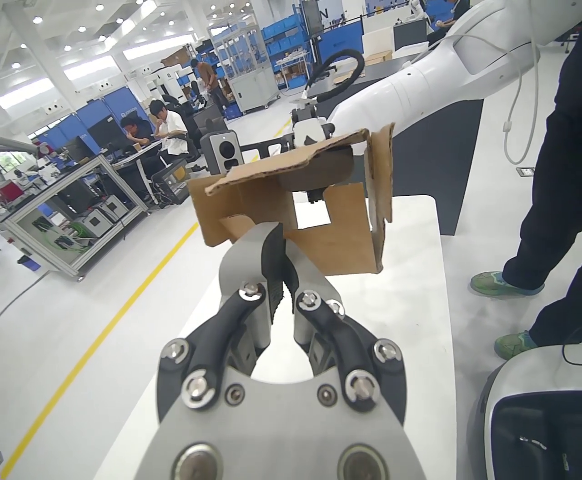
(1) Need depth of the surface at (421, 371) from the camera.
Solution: 0.34 meters, roughly.
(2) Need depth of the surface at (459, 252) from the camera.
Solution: 1.20 meters, roughly.
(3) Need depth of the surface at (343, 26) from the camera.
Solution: 4.44 meters, roughly.
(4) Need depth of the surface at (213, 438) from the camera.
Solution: 0.05 meters, roughly.
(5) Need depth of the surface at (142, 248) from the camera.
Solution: 2.32 meters, roughly.
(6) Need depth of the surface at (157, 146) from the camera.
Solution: 2.83 meters, roughly.
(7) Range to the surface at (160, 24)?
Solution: Somewhere near 5.15 meters.
